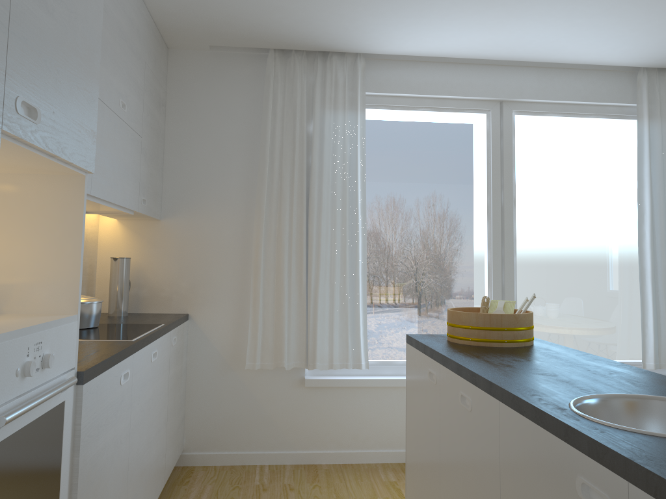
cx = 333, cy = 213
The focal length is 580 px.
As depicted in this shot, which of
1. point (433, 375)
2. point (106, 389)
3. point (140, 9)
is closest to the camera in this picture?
point (106, 389)

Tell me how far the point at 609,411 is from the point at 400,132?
9.12 feet

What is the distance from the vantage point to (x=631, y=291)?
4.10 meters

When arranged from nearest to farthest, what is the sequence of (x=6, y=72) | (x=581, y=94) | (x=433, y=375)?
(x=6, y=72)
(x=433, y=375)
(x=581, y=94)

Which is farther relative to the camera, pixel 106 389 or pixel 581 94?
pixel 581 94

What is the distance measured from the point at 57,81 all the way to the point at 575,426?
1.47 m

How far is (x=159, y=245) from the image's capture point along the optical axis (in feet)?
12.3

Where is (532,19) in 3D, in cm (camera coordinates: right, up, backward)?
(115, 111, -331)

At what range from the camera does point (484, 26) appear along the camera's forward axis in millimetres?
3417

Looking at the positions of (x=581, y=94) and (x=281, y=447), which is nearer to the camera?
(x=281, y=447)

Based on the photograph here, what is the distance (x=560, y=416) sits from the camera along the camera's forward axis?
50.9 inches

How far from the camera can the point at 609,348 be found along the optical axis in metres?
4.05

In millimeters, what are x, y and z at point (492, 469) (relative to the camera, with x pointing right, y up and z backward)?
(457, -736, -1653)

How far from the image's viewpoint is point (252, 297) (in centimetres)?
370

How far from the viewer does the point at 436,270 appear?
13.1 feet

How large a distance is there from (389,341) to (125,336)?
1.93m

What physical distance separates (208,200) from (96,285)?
89cm

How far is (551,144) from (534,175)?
264mm

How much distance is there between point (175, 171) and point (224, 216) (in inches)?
17.0

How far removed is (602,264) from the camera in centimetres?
410

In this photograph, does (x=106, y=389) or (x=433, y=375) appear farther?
(x=433, y=375)

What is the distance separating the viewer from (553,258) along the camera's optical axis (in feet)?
13.3

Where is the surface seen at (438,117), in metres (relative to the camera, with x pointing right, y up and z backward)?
(0.75, 0.68, -4.08)
